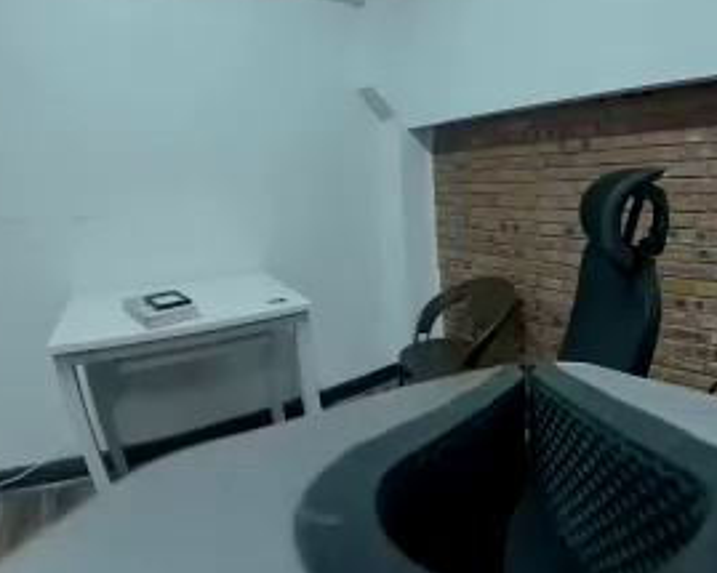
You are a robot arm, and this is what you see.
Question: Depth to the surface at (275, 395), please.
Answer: about 2.17 meters

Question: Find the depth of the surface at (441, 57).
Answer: about 1.73 meters

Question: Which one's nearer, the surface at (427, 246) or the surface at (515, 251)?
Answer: the surface at (515, 251)

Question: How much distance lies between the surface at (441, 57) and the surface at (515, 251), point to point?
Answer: about 1.03 meters

